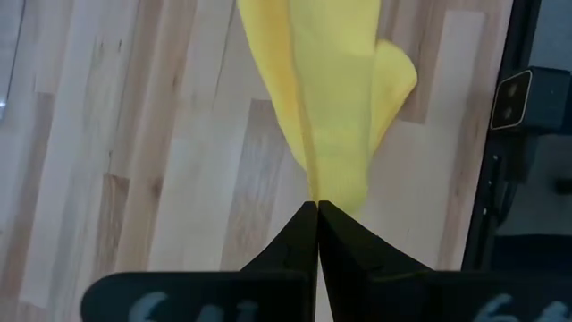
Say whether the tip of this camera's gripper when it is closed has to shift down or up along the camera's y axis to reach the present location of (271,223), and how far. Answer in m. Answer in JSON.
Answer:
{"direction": "down", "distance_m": 0.043}

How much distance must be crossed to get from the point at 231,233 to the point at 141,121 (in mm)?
171

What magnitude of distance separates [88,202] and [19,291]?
0.507ft

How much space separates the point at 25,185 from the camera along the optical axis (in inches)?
14.72

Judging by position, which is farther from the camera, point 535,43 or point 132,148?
point 132,148

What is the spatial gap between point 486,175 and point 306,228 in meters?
0.253

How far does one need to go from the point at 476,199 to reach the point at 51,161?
489mm

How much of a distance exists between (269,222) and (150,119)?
0.185m

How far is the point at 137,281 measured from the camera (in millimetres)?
35

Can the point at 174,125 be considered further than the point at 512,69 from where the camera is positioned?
Yes

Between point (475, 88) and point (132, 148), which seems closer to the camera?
point (475, 88)

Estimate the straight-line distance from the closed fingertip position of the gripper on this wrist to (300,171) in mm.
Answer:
191

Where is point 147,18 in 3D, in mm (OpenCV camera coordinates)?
(-169, -175, 344)

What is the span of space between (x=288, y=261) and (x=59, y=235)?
16.54 inches

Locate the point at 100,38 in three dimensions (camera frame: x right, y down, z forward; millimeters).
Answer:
(-235, -156, 357)

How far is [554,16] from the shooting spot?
0.838 ft

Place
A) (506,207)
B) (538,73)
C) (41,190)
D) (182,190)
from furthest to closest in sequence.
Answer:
(41,190) > (182,190) > (506,207) > (538,73)

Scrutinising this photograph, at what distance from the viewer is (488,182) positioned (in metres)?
0.262

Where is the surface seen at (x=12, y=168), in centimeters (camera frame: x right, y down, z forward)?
(-36.5, 0.6, 37.9)

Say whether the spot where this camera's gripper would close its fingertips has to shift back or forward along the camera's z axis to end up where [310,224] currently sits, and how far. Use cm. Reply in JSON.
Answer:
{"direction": "back", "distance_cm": 2.7}

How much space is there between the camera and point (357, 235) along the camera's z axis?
0.075 m

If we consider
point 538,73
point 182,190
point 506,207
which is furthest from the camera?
point 182,190

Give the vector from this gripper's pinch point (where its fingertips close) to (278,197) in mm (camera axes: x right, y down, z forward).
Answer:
(-21, 16, 194)

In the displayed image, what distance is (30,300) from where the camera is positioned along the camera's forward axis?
14.37 inches

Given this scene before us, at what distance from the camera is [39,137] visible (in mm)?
372

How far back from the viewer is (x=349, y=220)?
0.283ft

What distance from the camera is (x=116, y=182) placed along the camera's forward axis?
0.345 metres
